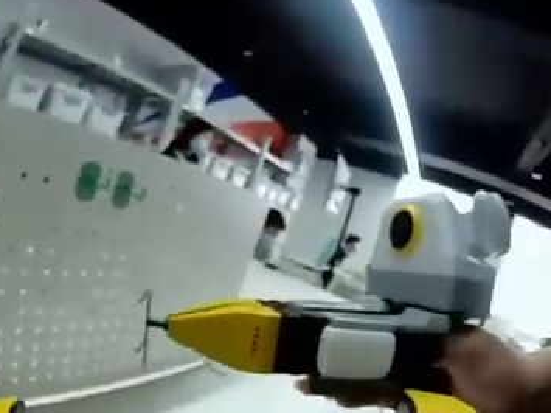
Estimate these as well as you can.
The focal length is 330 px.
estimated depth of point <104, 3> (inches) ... 93.1
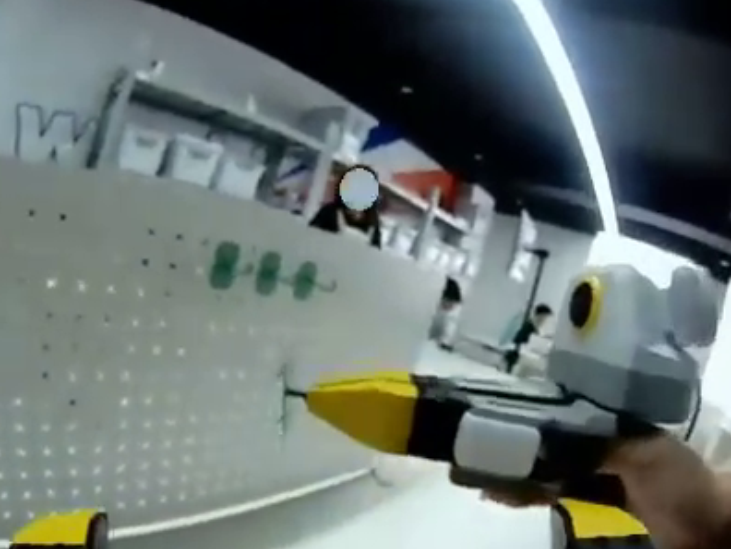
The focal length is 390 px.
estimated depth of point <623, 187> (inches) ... 148.8
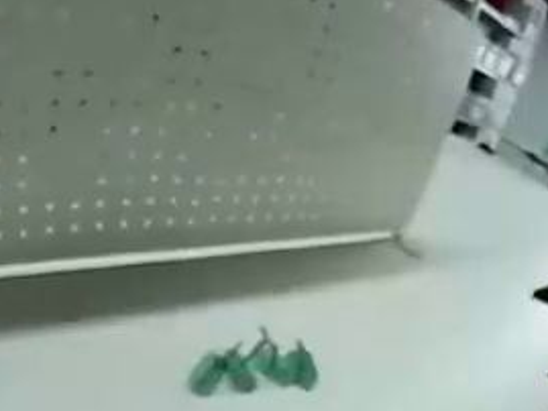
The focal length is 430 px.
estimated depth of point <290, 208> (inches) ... 21.3
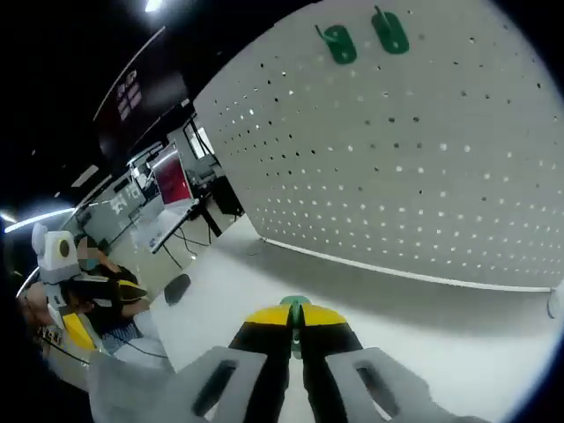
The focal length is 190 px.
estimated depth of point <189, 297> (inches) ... 15.0
